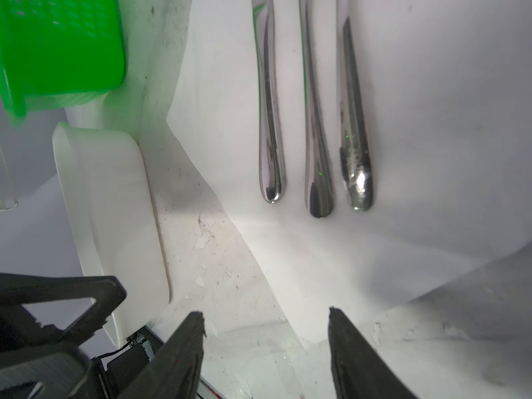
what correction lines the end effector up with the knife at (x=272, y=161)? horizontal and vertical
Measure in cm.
0.7 cm right / 4.3 cm up.
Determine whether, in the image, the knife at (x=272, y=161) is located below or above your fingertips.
Above.
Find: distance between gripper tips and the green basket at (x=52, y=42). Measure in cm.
26.2 cm.
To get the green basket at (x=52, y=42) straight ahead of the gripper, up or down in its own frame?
Up.
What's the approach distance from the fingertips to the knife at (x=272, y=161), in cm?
6.6 cm.
